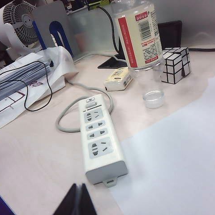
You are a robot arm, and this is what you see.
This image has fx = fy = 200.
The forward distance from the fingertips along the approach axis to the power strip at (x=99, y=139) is 6.9 in.
